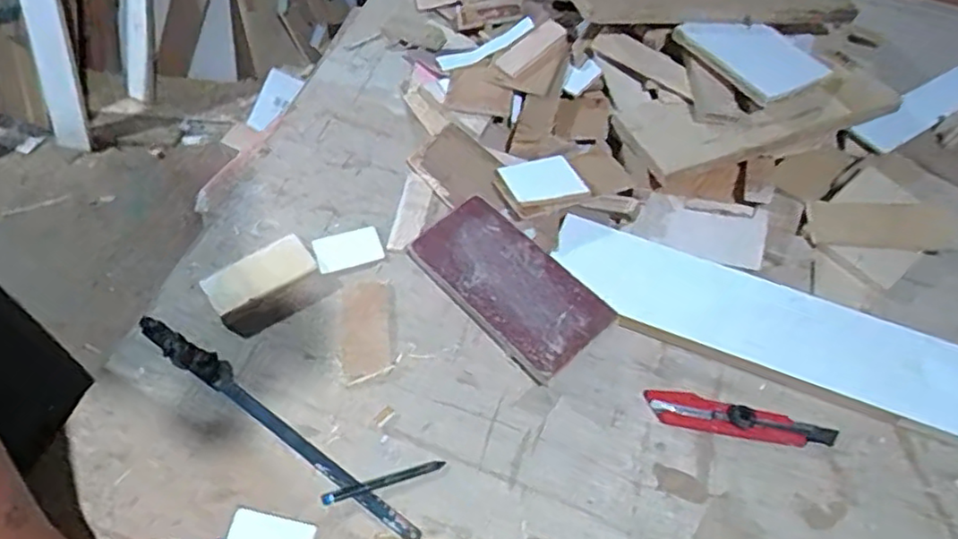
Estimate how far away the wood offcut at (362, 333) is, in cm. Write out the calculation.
Edge pixels: (365, 280), (366, 379)
Real size across the line of sight ≈ 9.3 cm
Size in pixels = √((366 - 365)² + (379 - 280)²) = 99 px
Focal length ≈ 650 px
Distance from the camera = focal length · real size / size in pixels = 650 · 9.3 / 99 = 61.1 cm
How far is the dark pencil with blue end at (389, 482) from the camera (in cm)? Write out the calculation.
Edge pixels: (321, 500), (446, 462)
Real size across the line of sight ≈ 10.7 cm
Size in pixels = √((446 - 321)² + (500 - 462)²) = 131 px
Distance from the camera = focal length · real size / size in pixels = 650 · 10.7 / 131 = 53.1 cm
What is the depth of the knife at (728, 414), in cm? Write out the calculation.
Edge pixels: (644, 399), (837, 438)
Real size across the line of sight ≈ 17.3 cm
Size in pixels = √((837 - 644)² + (438 - 399)²) = 197 px
Distance from the camera = focal length · real size / size in pixels = 650 · 17.3 / 197 = 57.1 cm
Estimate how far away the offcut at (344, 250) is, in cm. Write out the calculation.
Edge pixels: (315, 258), (380, 242)
Real size across the line of sight ≈ 6.8 cm
Size in pixels = √((380 - 315)² + (258 - 242)²) = 67 px
Distance from the camera = focal length · real size / size in pixels = 650 · 6.8 / 67 = 66.0 cm
